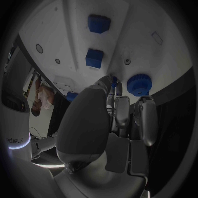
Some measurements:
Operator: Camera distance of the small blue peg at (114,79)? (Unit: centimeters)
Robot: 12.4 cm
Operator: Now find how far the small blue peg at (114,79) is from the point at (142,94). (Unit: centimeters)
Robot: 7.7 cm
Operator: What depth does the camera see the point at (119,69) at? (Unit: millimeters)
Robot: 101 mm
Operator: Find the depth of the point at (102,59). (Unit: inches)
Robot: 3.2 in
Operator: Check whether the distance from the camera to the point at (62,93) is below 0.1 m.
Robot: No
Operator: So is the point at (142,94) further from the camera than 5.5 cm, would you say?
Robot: Yes
